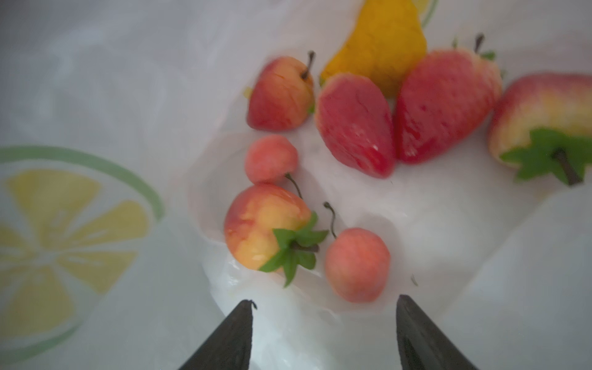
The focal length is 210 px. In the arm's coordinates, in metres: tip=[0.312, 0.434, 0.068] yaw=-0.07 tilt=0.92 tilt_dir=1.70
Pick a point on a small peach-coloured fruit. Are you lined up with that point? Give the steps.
Small peach-coloured fruit: pixel (272, 154)
Where the gripper would land if lowered vertically: (327, 302)
Offset right in the image ≈ -0.036 m
Offset up in the image ≈ 0.098 m
Image right, in the arm's axes = (cos(yaw), sin(yaw)) = (cos(-0.07), sin(-0.07)) = (0.998, -0.070)
Image up, in the arm's axes = (-sin(yaw), cos(yaw)) = (0.070, 0.998)
Move = offset right · image right + offset up · image up = -0.036 · (0.998, -0.070) + 0.098 · (0.070, 0.998) = (-0.029, 0.100) m
Target = tip + move = (0.312, 0.434) + (-0.029, 0.100) = (0.283, 0.534) m
Length of the move = √((-0.029)² + 0.100²) = 0.104 m
Lined up (within 0.02 m)? 0.104 ≥ 0.02, so no
